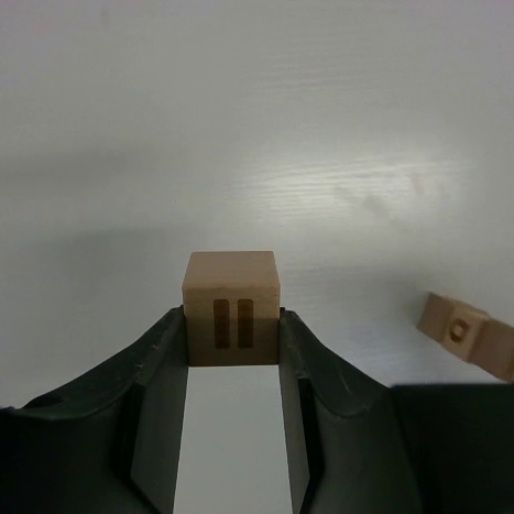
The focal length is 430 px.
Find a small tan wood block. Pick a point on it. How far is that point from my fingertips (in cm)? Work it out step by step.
Where the fingertips would meet: pixel (233, 318), depth ≈ 14.9 cm
Small tan wood block: pixel (502, 347), depth ≈ 24.2 cm
Ahead = object depth - fingertip depth = 24.2 - 14.9 = 9.3 cm
Right of the fingertips ≈ 14.8 cm
Down from the fingertips ≈ 2.8 cm
Distance = √(ahead² + right² + down²) = √(9.3² + 14.8² + 2.8²) = 17.7 cm
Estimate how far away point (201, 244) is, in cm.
29.5
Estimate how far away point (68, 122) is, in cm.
27.4
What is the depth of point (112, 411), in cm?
6.7
